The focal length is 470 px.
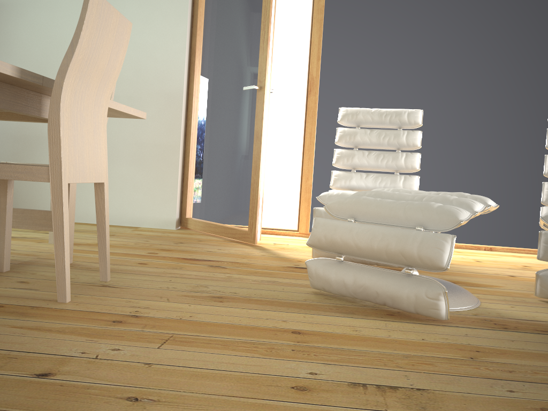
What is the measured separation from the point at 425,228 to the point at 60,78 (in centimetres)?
133

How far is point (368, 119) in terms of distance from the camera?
3.23m

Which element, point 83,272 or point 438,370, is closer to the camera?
point 438,370

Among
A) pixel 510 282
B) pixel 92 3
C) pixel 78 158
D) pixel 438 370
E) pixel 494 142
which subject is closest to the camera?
pixel 438 370

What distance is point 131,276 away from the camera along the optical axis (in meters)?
1.97

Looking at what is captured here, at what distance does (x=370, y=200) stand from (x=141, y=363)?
3.56 feet

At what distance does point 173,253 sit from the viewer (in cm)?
257

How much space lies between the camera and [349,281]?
174 centimetres

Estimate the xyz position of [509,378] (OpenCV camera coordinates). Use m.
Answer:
(0.58, 0.46, 1.16)

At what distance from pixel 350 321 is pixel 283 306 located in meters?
0.25

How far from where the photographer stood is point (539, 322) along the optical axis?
1679 mm

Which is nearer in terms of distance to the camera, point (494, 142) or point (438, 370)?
point (438, 370)

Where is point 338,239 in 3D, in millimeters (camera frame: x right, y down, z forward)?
(241, 180, 1773)

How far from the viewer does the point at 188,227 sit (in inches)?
143

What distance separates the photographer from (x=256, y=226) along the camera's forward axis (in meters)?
3.01

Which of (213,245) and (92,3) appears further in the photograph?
(213,245)

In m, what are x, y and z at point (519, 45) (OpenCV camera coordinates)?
(1.82, -1.08, 3.52)

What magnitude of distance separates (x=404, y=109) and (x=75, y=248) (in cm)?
222

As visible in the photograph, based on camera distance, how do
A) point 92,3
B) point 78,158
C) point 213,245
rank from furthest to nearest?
point 213,245 → point 78,158 → point 92,3

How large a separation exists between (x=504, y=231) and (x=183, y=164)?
2.50 m

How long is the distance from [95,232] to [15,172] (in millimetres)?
1723

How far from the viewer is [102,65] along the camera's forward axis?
1.71m

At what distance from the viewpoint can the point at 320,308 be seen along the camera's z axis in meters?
1.67
